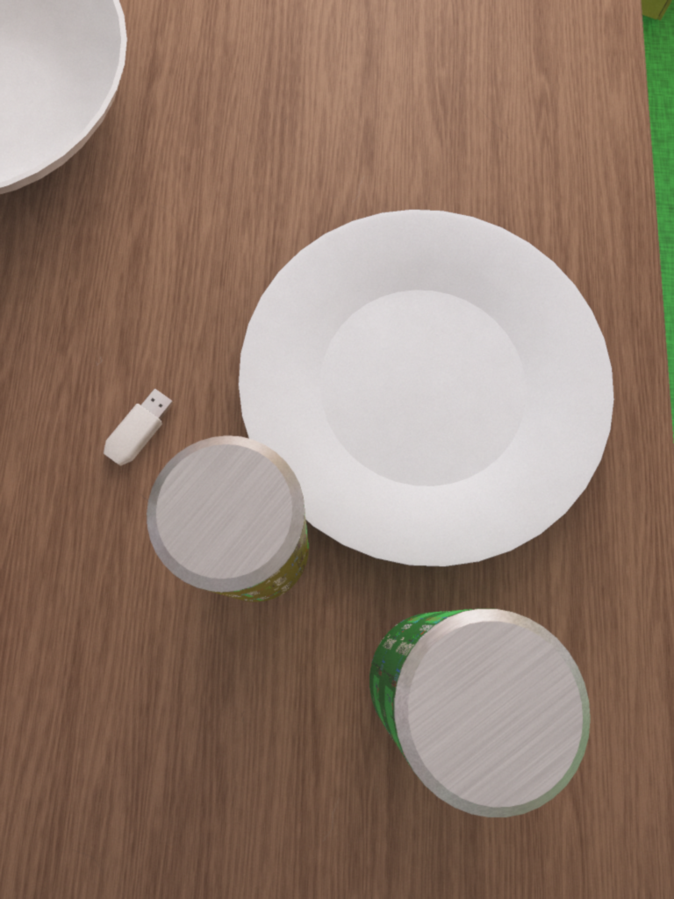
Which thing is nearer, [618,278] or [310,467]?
[310,467]

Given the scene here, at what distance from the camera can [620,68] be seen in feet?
1.44

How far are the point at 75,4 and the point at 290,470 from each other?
35.3 centimetres

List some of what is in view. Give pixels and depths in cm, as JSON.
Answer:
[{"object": "plate", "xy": [428, 386], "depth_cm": 38.1}]

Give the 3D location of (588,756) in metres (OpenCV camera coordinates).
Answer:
(0.123, 0.151, 0.341)

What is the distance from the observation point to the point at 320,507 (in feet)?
1.15

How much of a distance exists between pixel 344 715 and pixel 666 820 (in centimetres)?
16.3

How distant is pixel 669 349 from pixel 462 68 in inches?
37.25

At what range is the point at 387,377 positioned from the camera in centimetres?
38.1

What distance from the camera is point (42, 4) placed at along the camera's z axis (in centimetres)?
42.2

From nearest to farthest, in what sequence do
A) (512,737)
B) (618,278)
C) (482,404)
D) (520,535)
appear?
1. (512,737)
2. (520,535)
3. (482,404)
4. (618,278)

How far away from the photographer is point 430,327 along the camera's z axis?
0.39 metres

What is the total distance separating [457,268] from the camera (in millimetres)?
392

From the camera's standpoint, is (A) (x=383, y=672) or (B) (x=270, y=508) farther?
(A) (x=383, y=672)

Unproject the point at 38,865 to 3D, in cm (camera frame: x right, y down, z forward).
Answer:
(-13.9, 19.3, 32.3)

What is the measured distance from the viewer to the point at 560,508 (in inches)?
13.90

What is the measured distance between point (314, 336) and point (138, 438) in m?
0.11

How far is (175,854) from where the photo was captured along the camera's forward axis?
326 mm
